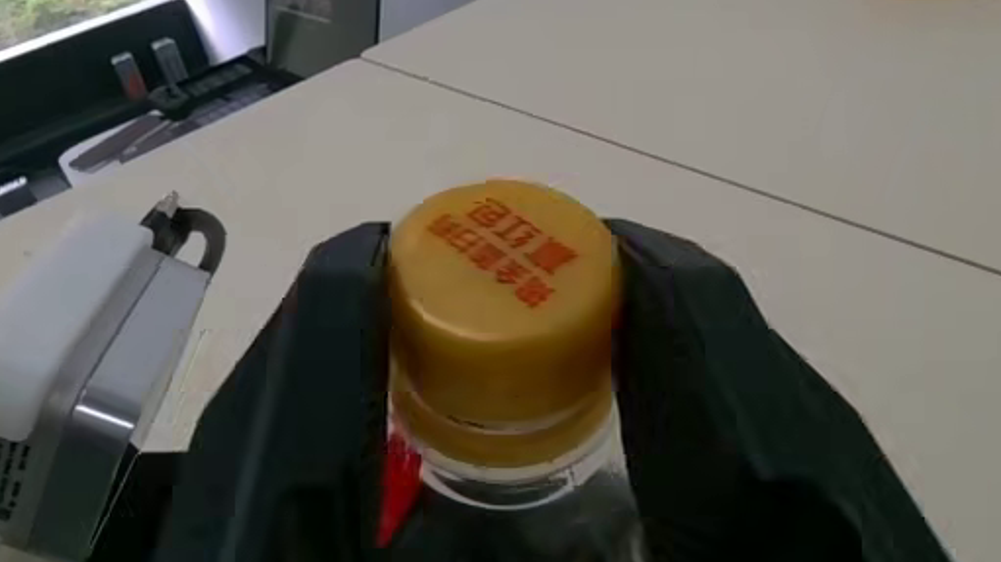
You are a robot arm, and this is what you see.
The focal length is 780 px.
<question>What translation vector, in cm, points from the camera to the bottle? Axes: x right, y down, z forward.</question>
<answer>(1.2, 3.0, 8.6)</answer>
